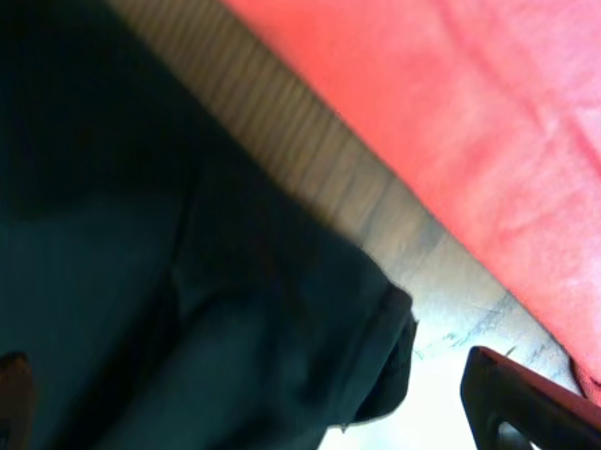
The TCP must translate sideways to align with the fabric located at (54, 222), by eight centimetres left.
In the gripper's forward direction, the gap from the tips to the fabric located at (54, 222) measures nine centimetres.
